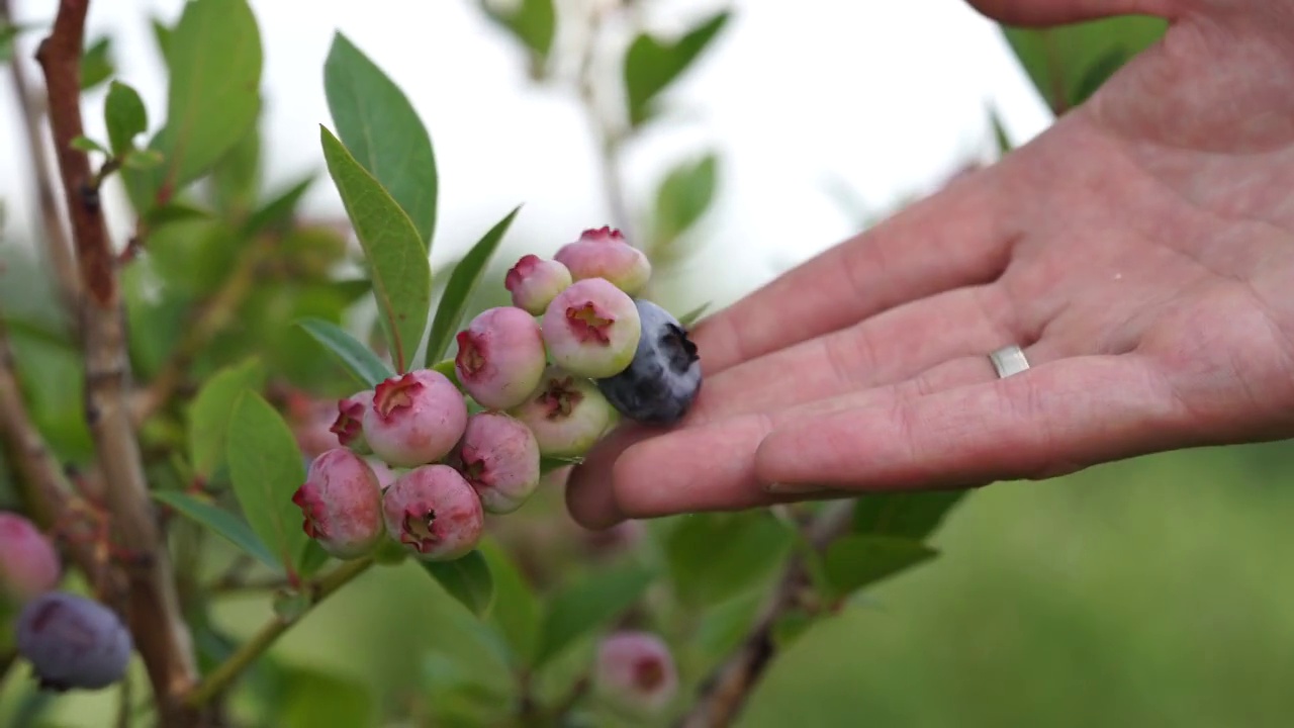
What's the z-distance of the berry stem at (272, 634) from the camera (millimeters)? 252
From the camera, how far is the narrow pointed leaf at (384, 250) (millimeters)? 240
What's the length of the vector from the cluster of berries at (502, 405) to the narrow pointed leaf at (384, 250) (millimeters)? 25
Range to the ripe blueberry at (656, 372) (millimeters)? 257
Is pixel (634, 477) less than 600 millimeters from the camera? Yes
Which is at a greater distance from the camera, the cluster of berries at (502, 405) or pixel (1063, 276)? pixel (1063, 276)
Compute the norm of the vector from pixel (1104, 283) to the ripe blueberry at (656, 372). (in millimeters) 89
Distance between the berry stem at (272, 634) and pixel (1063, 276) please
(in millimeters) 143
